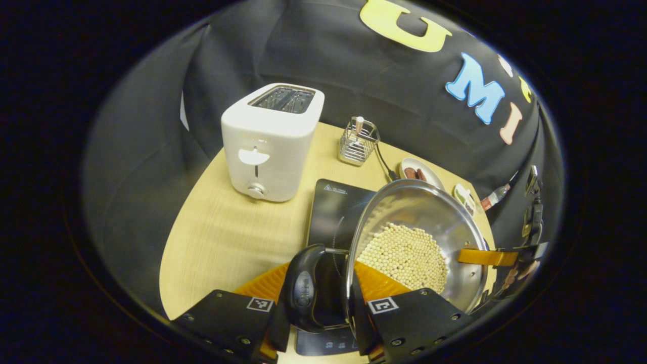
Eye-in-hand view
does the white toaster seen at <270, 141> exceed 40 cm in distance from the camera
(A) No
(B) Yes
(A) No
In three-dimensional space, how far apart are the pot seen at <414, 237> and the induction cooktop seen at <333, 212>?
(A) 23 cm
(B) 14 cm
(B) 14 cm
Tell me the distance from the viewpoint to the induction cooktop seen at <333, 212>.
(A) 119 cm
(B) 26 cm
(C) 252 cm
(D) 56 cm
(B) 26 cm
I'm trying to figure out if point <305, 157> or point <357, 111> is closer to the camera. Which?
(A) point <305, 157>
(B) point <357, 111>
(A) point <305, 157>
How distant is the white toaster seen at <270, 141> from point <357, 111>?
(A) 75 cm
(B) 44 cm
(B) 44 cm
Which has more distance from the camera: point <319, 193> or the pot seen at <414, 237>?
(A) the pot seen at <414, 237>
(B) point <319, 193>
(B) point <319, 193>
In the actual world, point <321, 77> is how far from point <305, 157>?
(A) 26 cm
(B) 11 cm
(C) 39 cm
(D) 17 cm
(C) 39 cm
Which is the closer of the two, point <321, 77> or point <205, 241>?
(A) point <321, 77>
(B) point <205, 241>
(B) point <205, 241>
